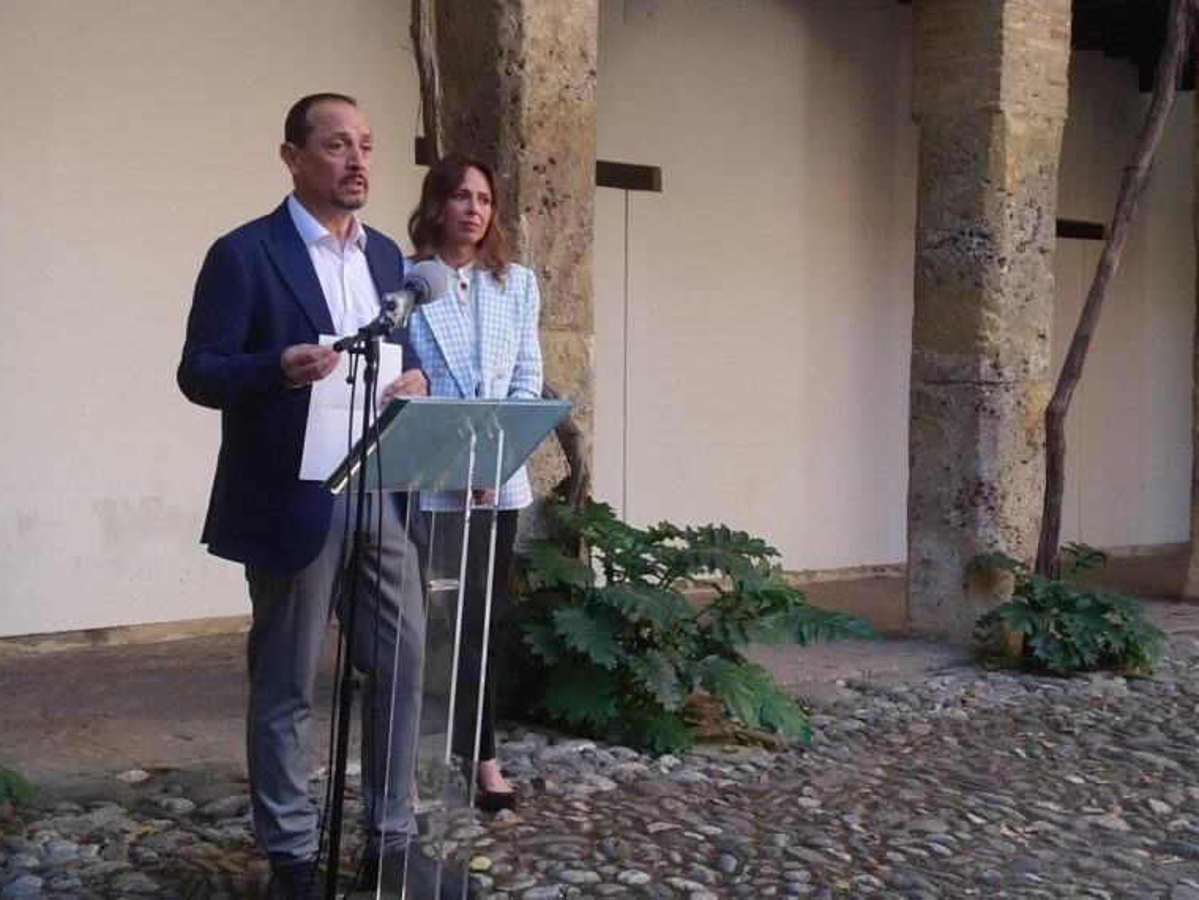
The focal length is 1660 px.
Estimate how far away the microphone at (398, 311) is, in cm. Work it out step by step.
Edge pixels: (351, 351), (441, 261)
True size across the view ~ 23.9 cm
Apparent size = sqrt((441 - 351)**2 + (351 - 261)**2) = 127 px
Depth = focal length * true size / apparent size = 1660 * 23.9 / 127 = 312.4 cm
